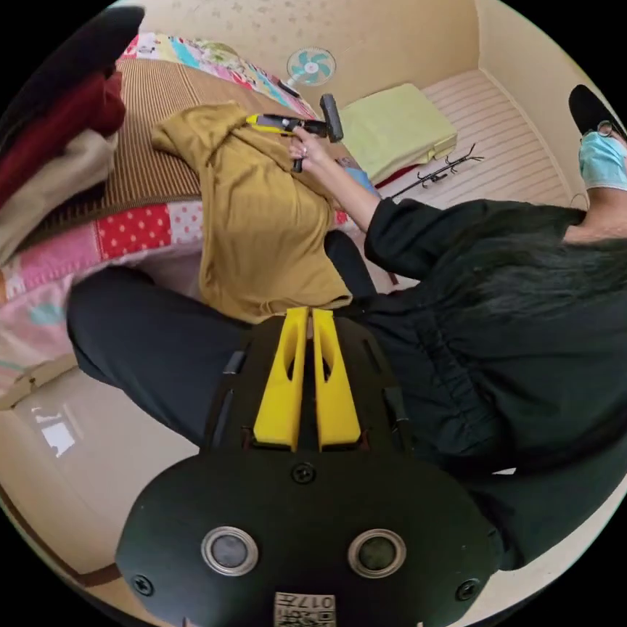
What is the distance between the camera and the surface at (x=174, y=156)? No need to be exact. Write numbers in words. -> Twenty-four centimetres.
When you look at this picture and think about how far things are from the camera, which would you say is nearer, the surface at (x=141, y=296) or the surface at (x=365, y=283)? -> The surface at (x=141, y=296).
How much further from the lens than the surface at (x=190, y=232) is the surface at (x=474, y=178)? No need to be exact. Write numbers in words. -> One hundred thirty-seven centimetres.
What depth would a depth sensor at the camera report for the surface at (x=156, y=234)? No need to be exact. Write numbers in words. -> Twenty-two centimetres.
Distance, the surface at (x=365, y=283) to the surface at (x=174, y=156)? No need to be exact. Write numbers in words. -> Fifty-seven centimetres.
